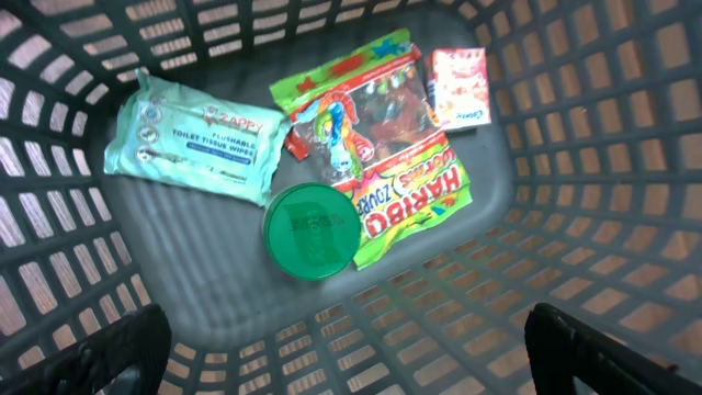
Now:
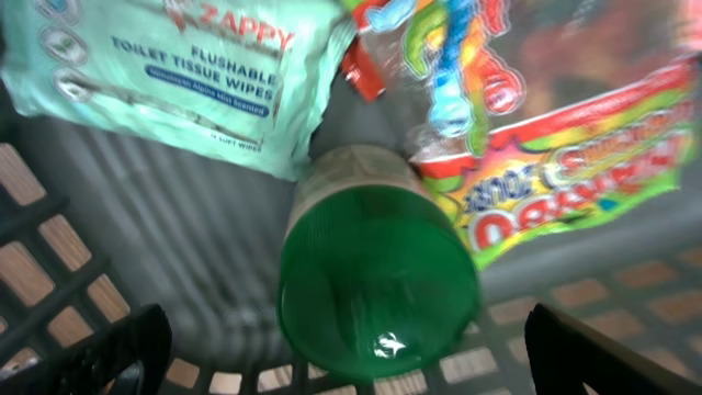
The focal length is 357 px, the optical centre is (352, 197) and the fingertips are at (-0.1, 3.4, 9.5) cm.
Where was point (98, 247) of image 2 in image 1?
[133, 262]
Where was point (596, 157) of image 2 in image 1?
[417, 177]
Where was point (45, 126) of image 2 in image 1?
[113, 183]
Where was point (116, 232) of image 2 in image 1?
[144, 252]
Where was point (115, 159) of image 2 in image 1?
[151, 202]
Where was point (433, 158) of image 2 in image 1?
[337, 183]
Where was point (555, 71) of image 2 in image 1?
[386, 138]
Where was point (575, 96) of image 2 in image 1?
[398, 149]
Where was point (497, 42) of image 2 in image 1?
[356, 126]
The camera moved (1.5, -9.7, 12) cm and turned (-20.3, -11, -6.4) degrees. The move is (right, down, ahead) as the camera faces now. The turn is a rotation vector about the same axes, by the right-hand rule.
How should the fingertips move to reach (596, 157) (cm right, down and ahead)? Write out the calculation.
In image 1: (417, 177)
Lens distortion: small
With the camera's turn undone = (417, 177) rotated by (20.3, 11, 6.4) degrees = (511, 49)
Shift in y = 49 - 157 = -108 px
Pixels from centre = 49 - 197 = -148 px
Depth = (focal length · move down - pixels from centre · move ahead) / shift = (357 · (-9.7) - (-148) · 12) / (-108) = (-3462.9 - (-1776)) / (-108) = -1686.9 / (-108) = 15.6 cm
Right of the camera = (x - centre x) · depth / focal length = (596 - 352) · 15.6 / 357 = 10.7 cm
Down from the camera = (y - centre y) · depth / focal length = (157 - 197) · 15.6 / 357 = -1.7 cm
From the fingertips = (right, down, depth) - fingertips = (10.7, -1.7, 15.6) - (-0.1, 3.4, 9.5) = (10.8, -5.1, 6.1) cm
Would closing now pinch that exact spot? no
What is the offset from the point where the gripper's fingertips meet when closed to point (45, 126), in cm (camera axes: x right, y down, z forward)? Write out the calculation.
In image 1: (113, 183)
Lens distortion: small
With the camera's turn undone = (113, 183) rotated by (20.3, 11, 6.4) degrees = (196, 34)
Shift in x = 196 - 45 = 151 px
Pixels from centre = 196 - 352 = -156 px
Depth = (focal length · move right - pixels from centre · move ahead) / shift = (357 · 1.5 - (-156) · 12) / 151 = (535.5 - (-1872)) / 151 = 2407.5 / 151 = 15.9 cm
Right of the camera ≈ -13.9 cm
Down from the camera ≈ -3.2 cm
From the fingertips = (right, down, depth) - fingertips = (-13.9, -3.2, 15.9) - (-0.1, 3.4, 9.5) = (-13.8, -6.6, 6.4) cm
Would closing now pinch that exact spot? no
